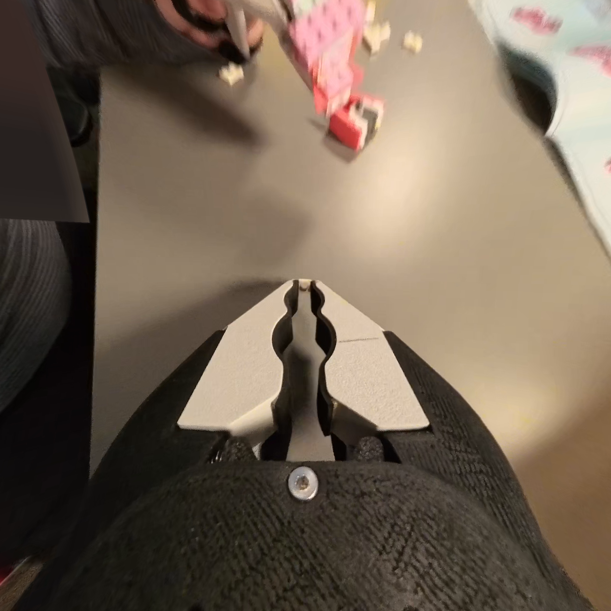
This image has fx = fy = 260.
**From this vantage point, how far off is the model near (333, 76), in millimetres?**
135 mm

**depth from camera for the point at (602, 376)
(Unit: millimetres)**
150 mm

**please estimate depth for the point at (378, 37)
(Unit: millimetres)**
240 mm

**Find the real distance, not the image one, between the model near (333, 76) and the point at (378, 37). (Unit: millimetres)**
175 mm

**How far from the camera would you say the point at (319, 138) is, in millimetres?**
208 mm

**Kindly provide the distance between the point at (319, 138) and the point at (511, 362). (Unit: millimetres)**
210 mm

**Please tell me the depth of the point at (90, 416) as seen from the camera. (Unit: millimetres)**
222 mm

**camera to the point at (511, 362) distance pls
(Unit: millimetres)**
153 mm

